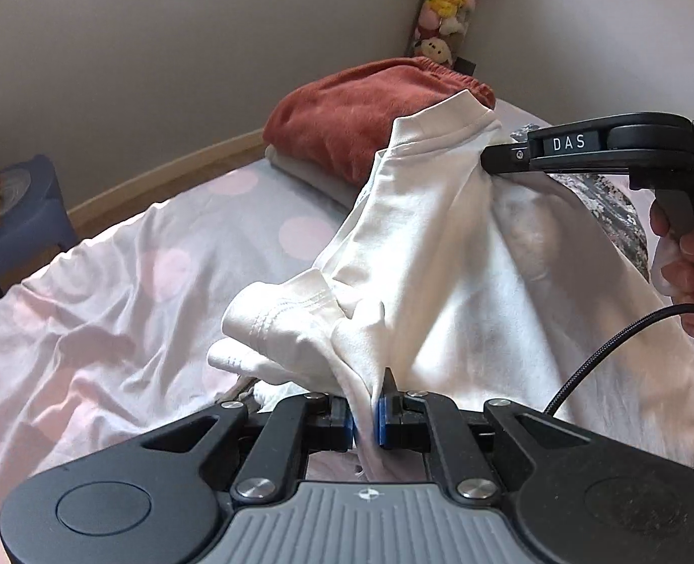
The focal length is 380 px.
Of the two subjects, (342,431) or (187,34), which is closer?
(342,431)

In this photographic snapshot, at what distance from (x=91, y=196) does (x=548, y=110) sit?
208.5 cm

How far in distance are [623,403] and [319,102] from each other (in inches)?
24.37

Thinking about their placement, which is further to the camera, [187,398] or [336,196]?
[336,196]

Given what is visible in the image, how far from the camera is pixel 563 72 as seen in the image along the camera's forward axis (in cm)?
143.6

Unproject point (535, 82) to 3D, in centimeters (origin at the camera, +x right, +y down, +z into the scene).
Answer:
(95.9, -104.4, 157.2)

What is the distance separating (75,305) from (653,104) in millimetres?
2127

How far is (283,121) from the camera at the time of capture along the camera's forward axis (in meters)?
0.526

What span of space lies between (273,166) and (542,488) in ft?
1.874

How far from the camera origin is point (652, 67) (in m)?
1.101

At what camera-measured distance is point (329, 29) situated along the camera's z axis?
1368mm

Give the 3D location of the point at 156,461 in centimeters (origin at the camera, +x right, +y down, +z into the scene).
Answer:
(-3.9, 3.6, 6.3)

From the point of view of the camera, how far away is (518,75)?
1.611 metres

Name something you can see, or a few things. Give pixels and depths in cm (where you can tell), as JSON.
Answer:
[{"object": "white sweatshirt", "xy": [446, 265]}, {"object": "pink dotted bed", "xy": [114, 305], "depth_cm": 33.3}]

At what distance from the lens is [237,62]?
1187 millimetres

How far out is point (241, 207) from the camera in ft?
1.580

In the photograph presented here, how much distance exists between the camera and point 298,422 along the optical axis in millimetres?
88
